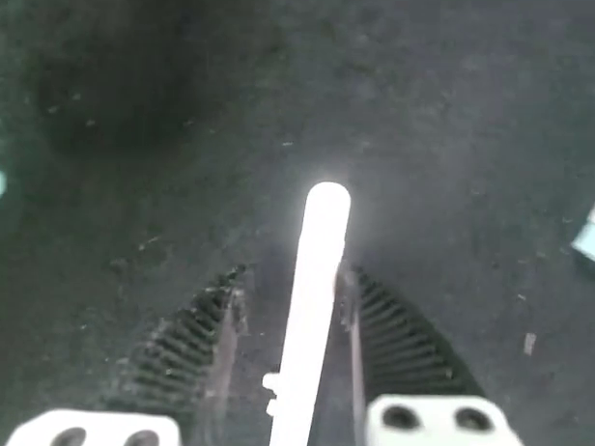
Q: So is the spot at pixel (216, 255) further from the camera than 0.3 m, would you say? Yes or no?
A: No
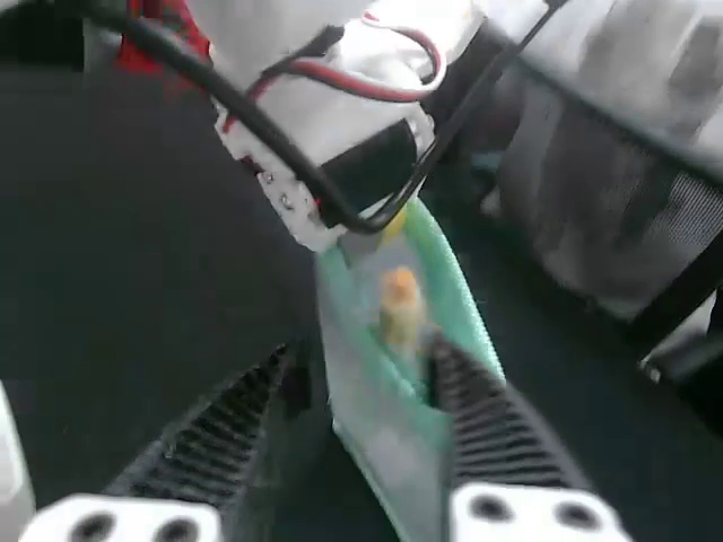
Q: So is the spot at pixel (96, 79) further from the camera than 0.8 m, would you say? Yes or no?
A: No
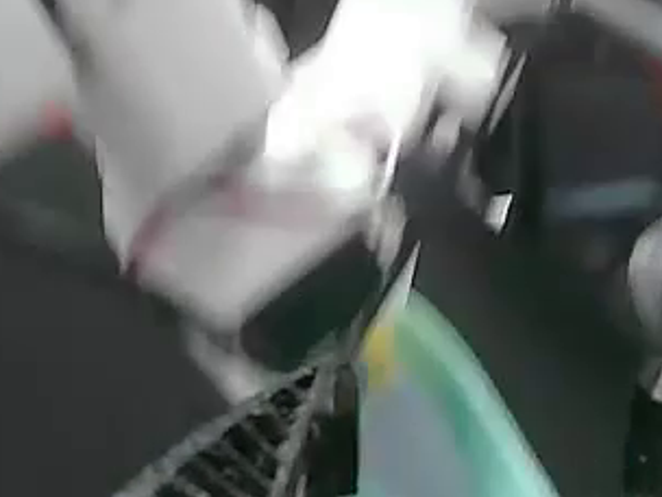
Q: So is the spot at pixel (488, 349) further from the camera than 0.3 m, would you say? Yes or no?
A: Yes
